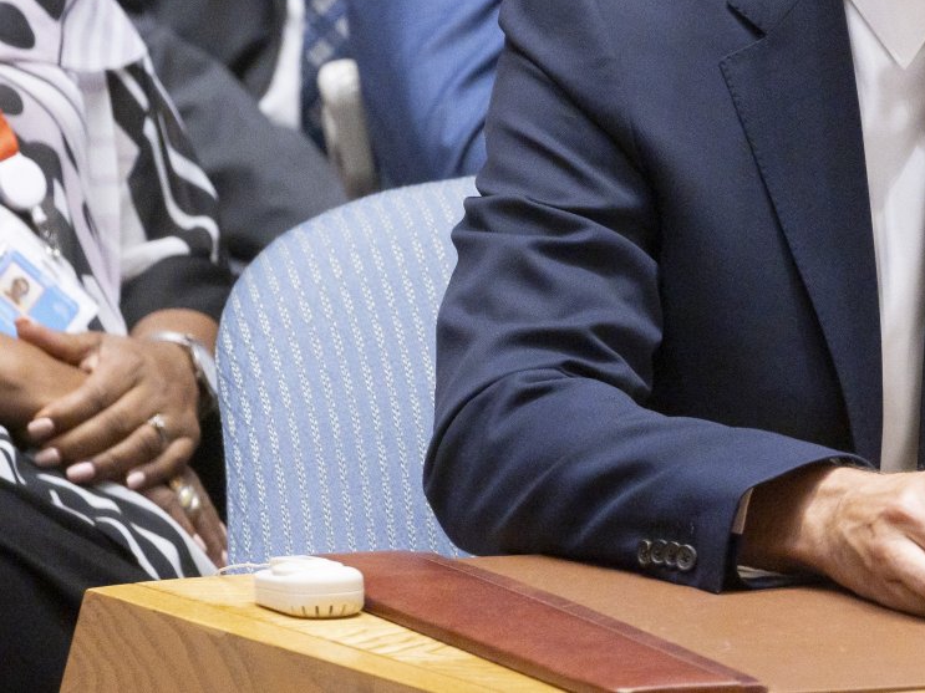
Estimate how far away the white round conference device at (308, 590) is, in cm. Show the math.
Edge pixels: (254, 587), (364, 587)
Real size ≈ 5.1 cm
Apparent size = 364 − 254 = 110 px
Focal length ≈ 14710 px
Distance from the camera = focal length × real size ÷ apparent size = 14710 × 5.1 ÷ 110 = 682.0 cm
